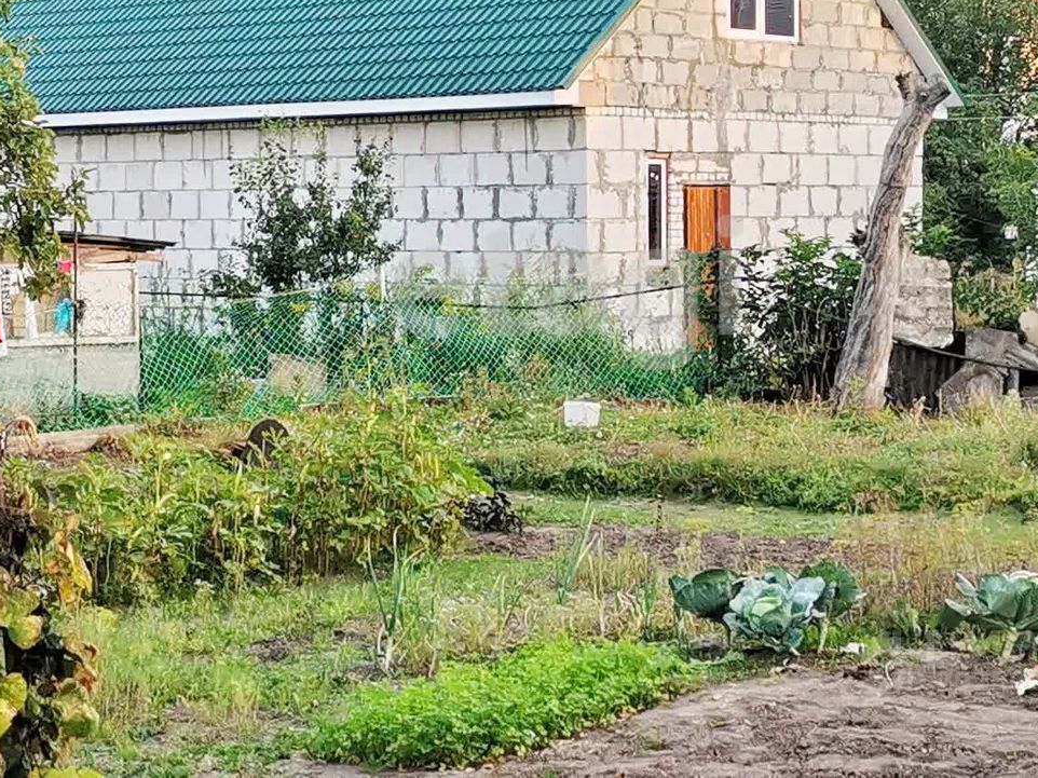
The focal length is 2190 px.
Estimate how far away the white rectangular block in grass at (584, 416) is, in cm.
1871.9
